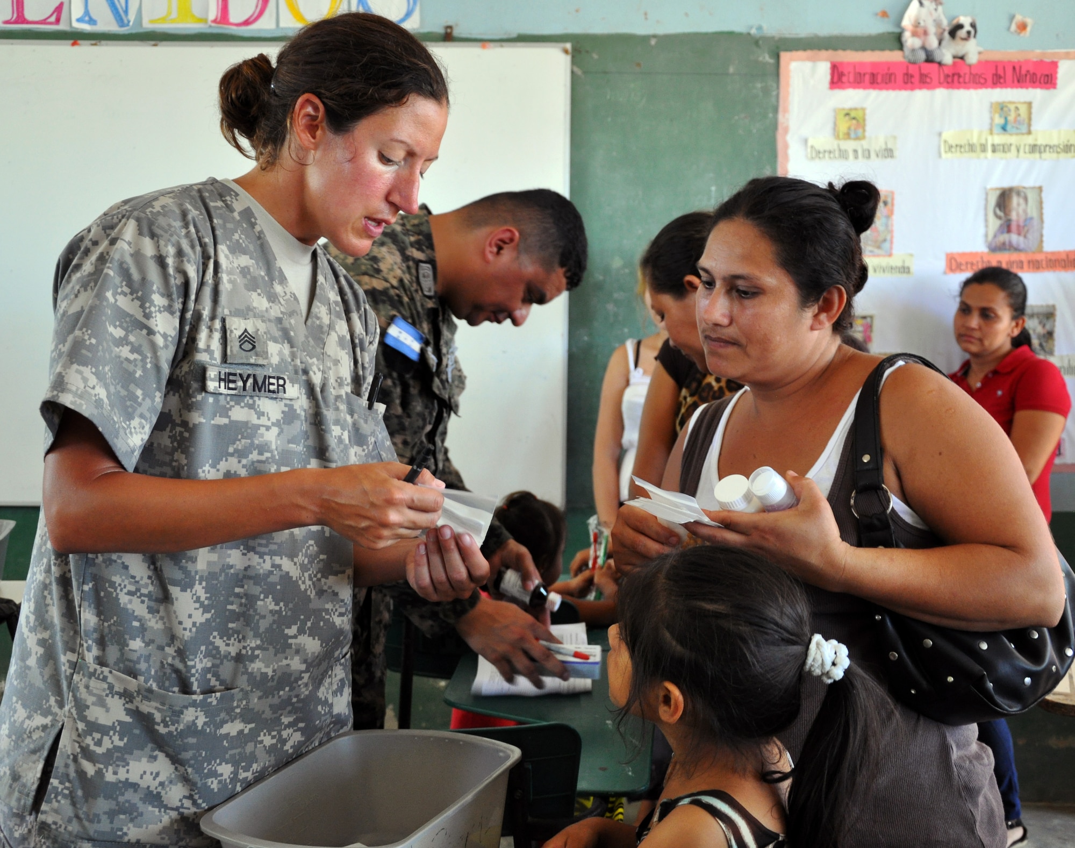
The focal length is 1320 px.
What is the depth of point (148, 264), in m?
1.388
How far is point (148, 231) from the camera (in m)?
1.406
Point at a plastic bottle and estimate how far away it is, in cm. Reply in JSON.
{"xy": [520, 593], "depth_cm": 209.6}
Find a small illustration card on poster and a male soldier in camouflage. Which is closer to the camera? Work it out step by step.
Small illustration card on poster: pixel (1013, 220), depth ≈ 297.4 cm
Male soldier in camouflage: pixel (433, 383), depth ≈ 208.0 cm
Comparison: 208.0 < 297.4
Closer to the camera: male soldier in camouflage
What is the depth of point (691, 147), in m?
2.987
